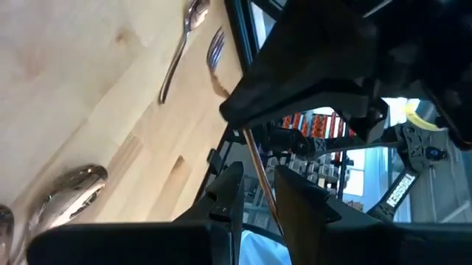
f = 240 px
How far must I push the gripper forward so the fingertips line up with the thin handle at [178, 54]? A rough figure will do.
About 22cm.

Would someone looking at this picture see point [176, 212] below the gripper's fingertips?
Yes.

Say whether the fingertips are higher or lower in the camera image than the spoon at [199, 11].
Lower.

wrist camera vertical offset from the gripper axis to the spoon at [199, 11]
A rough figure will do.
10cm up.

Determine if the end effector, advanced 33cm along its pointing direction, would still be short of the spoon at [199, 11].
No.

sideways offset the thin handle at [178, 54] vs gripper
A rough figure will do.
9cm to the left.

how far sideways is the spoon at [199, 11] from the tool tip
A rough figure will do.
6cm to the left.

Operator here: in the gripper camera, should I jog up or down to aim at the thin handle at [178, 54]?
Up.

